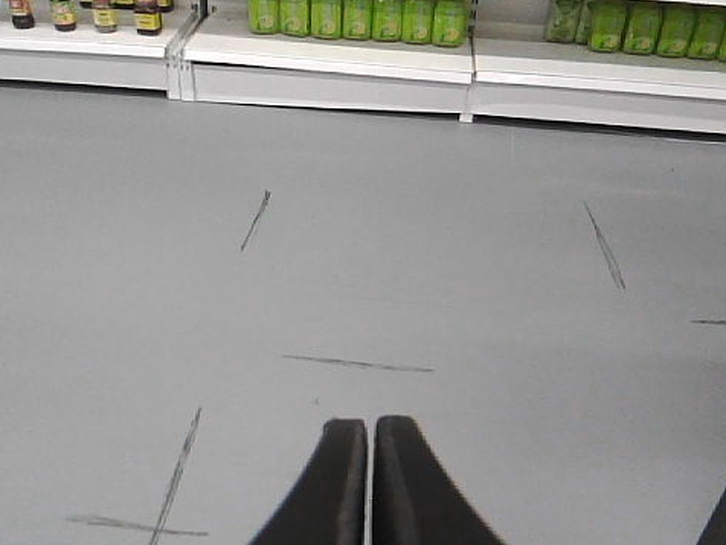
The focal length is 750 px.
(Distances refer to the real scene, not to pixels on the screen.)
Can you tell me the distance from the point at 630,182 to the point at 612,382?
0.869 meters

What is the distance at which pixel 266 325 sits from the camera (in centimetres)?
156.8

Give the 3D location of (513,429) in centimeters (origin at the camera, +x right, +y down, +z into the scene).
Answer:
(27.1, 28.5, 136.2)

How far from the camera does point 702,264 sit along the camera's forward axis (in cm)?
183.6

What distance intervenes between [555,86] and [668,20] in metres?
0.460

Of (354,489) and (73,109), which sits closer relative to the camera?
(354,489)

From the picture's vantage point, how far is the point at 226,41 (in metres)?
2.463

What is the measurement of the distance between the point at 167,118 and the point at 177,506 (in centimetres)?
146.5

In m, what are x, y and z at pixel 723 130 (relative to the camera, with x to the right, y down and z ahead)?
(1.141, -0.450, 2.412)

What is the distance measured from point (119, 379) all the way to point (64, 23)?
151.7 centimetres

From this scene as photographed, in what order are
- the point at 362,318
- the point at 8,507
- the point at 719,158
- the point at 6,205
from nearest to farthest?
the point at 8,507, the point at 362,318, the point at 6,205, the point at 719,158

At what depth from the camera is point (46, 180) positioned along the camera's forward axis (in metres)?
2.011

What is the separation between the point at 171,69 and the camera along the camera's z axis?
7.942 feet

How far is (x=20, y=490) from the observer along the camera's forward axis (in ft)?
3.958

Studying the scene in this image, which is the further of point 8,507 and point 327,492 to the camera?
point 8,507

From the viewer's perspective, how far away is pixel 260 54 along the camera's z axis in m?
2.392

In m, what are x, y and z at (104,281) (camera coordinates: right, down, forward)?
(-0.570, 0.021, 1.667)

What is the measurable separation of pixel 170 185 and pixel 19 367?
731 millimetres

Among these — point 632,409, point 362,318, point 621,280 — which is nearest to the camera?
point 632,409

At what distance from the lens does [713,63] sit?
2503 mm

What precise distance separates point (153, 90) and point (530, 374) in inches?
64.95

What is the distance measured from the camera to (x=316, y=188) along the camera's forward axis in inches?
80.57
